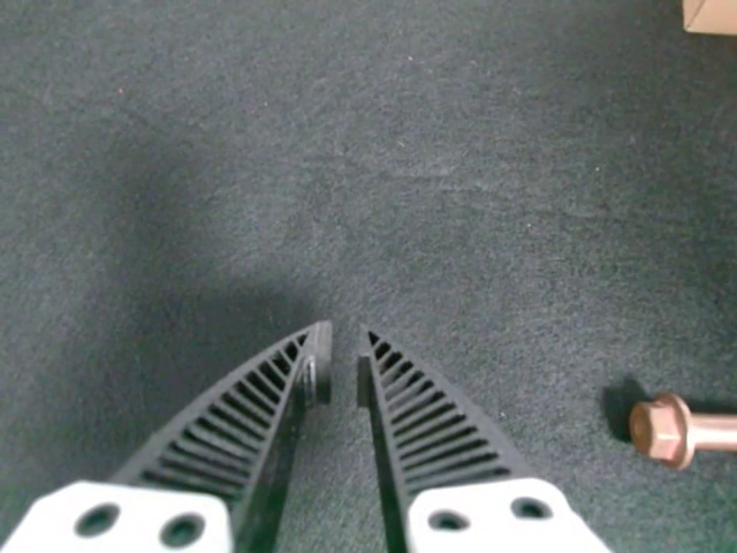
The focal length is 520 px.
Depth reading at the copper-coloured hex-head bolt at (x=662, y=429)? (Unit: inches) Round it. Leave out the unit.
5

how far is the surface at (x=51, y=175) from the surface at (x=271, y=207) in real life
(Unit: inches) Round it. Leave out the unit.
3

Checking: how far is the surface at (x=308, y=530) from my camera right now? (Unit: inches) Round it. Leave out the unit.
6

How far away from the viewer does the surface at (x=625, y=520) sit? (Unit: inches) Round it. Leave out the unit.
6

